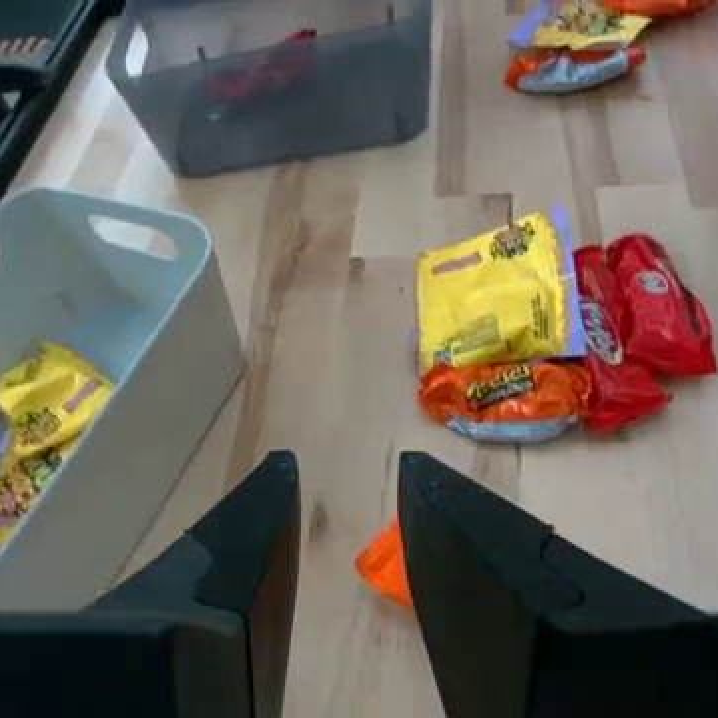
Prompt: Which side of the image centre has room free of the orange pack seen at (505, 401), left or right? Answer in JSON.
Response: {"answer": "left"}

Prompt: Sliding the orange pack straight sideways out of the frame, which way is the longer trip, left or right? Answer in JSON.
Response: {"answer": "left"}

